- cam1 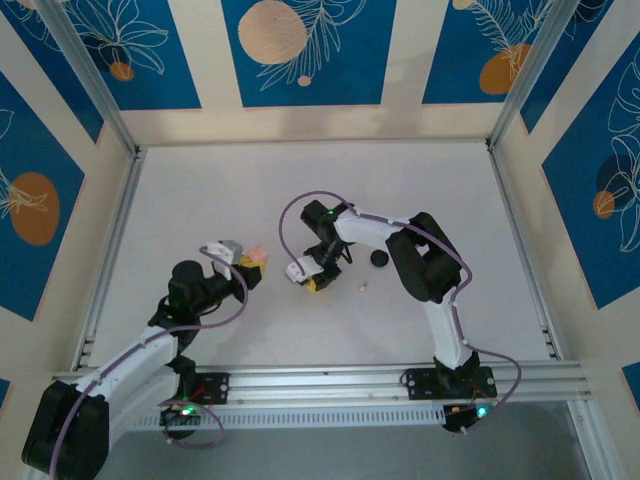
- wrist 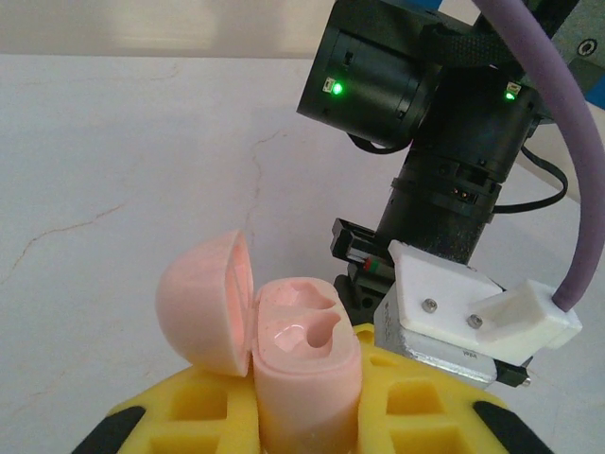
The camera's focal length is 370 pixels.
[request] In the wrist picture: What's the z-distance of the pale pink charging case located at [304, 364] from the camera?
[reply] 0.062 m
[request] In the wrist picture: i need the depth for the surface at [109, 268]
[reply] 0.256 m
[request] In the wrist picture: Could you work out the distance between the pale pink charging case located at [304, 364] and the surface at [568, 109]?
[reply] 0.093 m
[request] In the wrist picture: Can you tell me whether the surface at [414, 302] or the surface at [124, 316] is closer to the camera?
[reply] the surface at [414, 302]
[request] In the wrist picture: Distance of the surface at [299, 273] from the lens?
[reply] 0.305 m
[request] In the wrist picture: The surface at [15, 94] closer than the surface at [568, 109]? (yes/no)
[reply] no
